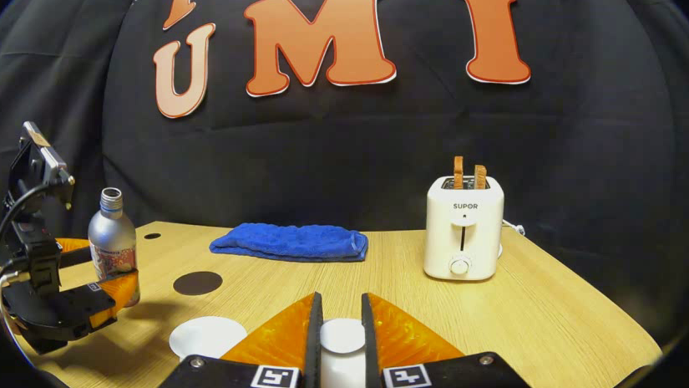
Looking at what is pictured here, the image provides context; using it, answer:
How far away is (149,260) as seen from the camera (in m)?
0.511

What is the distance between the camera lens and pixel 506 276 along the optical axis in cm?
36.4

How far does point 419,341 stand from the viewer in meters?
0.097

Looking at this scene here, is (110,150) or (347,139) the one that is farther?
(110,150)

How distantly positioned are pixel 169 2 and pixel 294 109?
86.4 centimetres

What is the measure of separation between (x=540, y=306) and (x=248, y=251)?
576 millimetres

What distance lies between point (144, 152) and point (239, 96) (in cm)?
49.7

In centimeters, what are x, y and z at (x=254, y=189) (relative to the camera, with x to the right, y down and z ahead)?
(-24.5, -1.2, 69.8)

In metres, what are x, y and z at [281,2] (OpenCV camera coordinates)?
(-0.166, -0.575, 0.528)

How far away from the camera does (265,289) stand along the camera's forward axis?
1.377 feet

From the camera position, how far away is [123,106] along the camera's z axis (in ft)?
2.561

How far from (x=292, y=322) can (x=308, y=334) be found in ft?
0.045

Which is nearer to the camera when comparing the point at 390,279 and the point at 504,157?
the point at 390,279

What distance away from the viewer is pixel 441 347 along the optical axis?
90 millimetres

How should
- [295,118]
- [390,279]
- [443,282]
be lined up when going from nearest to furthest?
[443,282] → [390,279] → [295,118]

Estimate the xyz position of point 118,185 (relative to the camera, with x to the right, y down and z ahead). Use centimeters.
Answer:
(-99.2, -2.4, 86.4)

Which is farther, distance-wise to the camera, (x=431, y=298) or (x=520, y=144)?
(x=520, y=144)

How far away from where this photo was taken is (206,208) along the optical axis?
754mm

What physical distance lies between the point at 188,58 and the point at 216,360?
3.015ft

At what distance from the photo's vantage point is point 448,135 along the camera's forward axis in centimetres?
53.3

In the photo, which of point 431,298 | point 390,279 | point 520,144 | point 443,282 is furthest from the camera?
point 520,144

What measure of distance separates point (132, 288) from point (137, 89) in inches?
38.11

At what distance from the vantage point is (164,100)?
0.707 metres
